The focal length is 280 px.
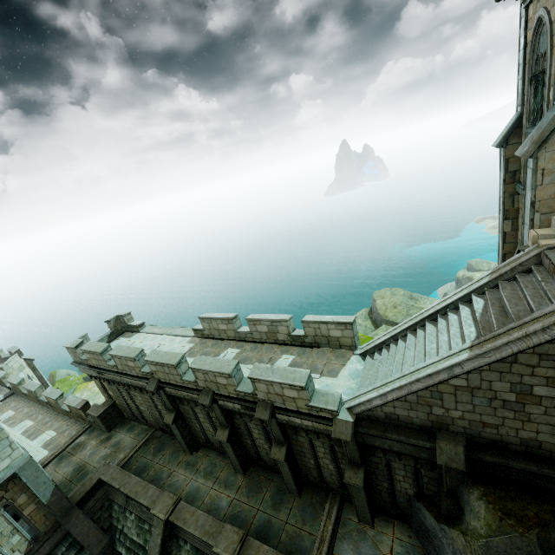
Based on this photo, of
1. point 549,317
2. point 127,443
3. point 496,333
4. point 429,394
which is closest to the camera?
point 549,317

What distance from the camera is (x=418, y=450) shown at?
25.6ft

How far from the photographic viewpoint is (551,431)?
6.08 meters

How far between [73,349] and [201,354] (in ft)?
28.4

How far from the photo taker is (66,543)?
12.4m

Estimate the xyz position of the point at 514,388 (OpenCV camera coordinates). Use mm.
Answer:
(5145, 2398, 6020)

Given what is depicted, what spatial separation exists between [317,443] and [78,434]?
1691 centimetres

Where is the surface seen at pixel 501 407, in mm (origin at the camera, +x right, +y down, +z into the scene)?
(5131, 2967, 6352)

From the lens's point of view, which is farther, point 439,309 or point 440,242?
point 440,242

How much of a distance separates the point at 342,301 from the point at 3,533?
6885cm

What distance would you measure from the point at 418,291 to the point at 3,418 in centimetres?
6877

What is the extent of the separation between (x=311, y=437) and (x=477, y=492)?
4.94 m

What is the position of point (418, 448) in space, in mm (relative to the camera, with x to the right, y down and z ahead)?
(3945, 4795, 7770)

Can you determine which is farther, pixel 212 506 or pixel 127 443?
pixel 127 443

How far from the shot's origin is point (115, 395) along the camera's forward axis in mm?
17469

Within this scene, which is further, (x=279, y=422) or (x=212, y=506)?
(x=212, y=506)

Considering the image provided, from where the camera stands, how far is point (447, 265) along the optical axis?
221ft

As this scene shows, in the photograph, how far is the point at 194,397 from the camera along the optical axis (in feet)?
40.6

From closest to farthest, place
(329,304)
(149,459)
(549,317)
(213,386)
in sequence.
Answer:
(549,317), (213,386), (149,459), (329,304)

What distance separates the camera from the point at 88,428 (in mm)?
18453

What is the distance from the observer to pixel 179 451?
49.2 ft

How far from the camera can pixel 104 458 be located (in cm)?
1582

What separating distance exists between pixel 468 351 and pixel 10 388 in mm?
36168
